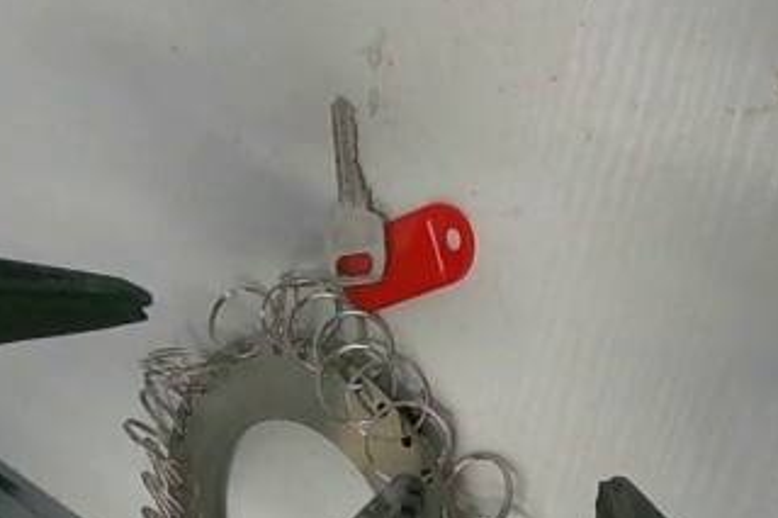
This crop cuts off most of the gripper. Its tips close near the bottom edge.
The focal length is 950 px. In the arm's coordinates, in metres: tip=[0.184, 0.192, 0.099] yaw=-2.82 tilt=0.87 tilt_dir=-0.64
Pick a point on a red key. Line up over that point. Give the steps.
Red key: pixel (433, 237)
Where the gripper would land: (722, 400)
Error right in the picture ~ -0.083 m
Error up in the picture ~ 0.035 m
Picture right, in the arm's axes = (cos(yaw), sin(yaw)) = (cos(-2.82), sin(-2.82)) = (-0.949, -0.316)
Picture up, in the arm's axes = (-sin(yaw), cos(yaw)) = (0.316, -0.949)
Move = error right * picture right + error up * picture up = -0.083 * (-0.949, -0.316) + 0.035 * (0.316, -0.949) = (0.090, -0.007) m
Goal = tip + move = (0.184, 0.192) + (0.090, -0.007) = (0.274, 0.185) m
Distance to move = sqrt(0.090**2 + (-0.007)**2) = 0.090 m
Lined up before the move (within 0.02 m)? 0.090 >= 0.02, so no
